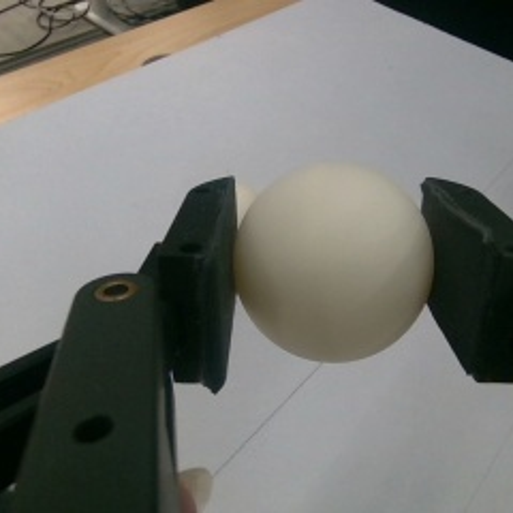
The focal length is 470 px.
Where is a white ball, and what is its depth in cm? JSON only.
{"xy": [332, 257], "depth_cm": 9.4}
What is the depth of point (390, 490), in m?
0.207
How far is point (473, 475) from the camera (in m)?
0.214
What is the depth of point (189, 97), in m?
0.389
